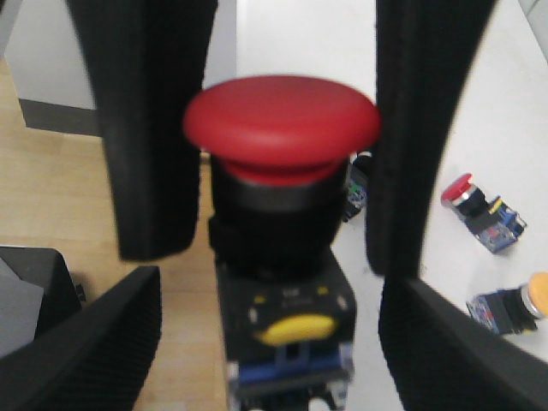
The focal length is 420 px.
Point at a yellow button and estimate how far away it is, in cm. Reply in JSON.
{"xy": [305, 327], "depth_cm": 8.7}
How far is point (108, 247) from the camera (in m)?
1.029
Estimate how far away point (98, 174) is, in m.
1.113
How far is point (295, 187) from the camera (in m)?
0.074
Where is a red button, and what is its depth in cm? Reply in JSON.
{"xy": [276, 128], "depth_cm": 6.9}
